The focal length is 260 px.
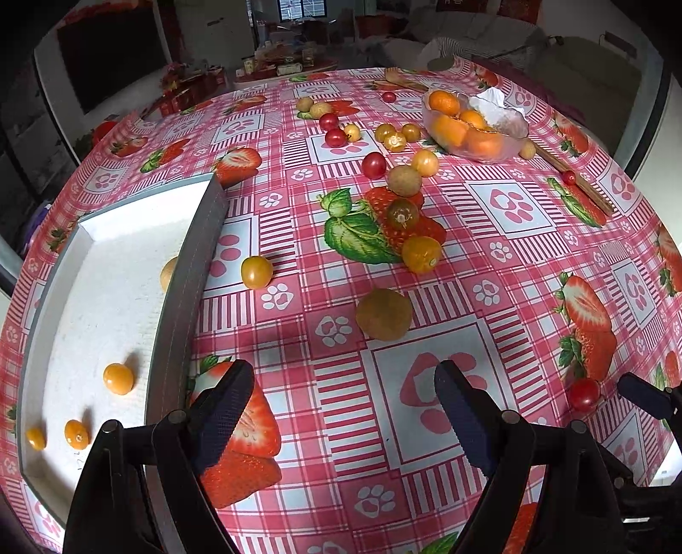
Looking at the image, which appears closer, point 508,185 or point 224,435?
point 224,435

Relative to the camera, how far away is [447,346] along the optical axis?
135 millimetres

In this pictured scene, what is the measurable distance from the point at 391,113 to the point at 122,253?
35.8 centimetres

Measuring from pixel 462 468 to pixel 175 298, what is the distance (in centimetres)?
17.6

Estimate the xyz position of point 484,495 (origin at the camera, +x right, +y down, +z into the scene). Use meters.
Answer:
(0.033, 0.048, 0.041)

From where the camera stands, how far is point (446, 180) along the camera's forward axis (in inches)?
8.18

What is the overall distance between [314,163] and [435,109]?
149 millimetres

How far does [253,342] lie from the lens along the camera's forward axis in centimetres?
14.2

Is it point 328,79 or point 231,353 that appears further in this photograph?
point 328,79

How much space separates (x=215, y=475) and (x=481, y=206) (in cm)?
26.5

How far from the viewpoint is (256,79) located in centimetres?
117.5

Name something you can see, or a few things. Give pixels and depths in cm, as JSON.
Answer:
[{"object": "table", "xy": [490, 264], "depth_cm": 16.0}]

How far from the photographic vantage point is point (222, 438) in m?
0.075

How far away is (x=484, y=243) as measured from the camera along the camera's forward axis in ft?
0.558

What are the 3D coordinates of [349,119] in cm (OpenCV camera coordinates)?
(0.7, -21.8, 28.3)

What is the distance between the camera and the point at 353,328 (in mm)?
144

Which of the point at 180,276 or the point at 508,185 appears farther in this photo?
the point at 508,185

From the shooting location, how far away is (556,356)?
0.124 m
